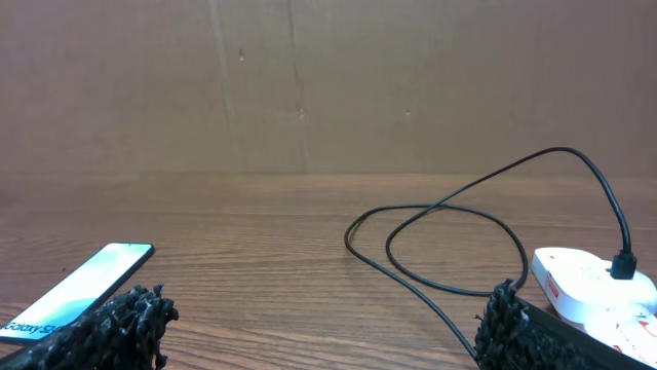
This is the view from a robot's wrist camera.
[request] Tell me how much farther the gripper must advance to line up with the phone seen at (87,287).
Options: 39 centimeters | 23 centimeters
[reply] 23 centimeters
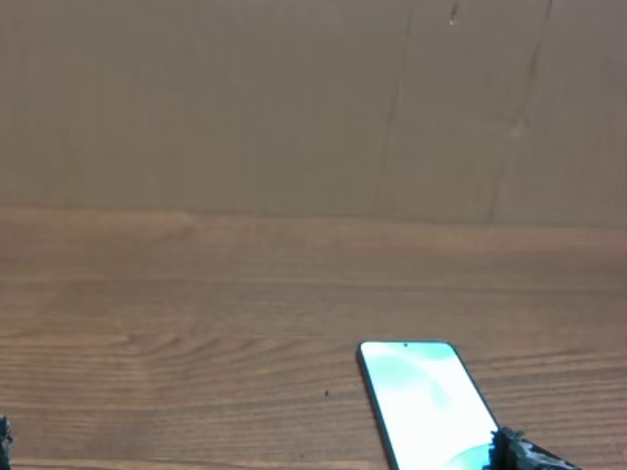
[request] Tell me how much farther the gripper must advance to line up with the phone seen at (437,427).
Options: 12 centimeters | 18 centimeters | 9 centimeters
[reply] 18 centimeters
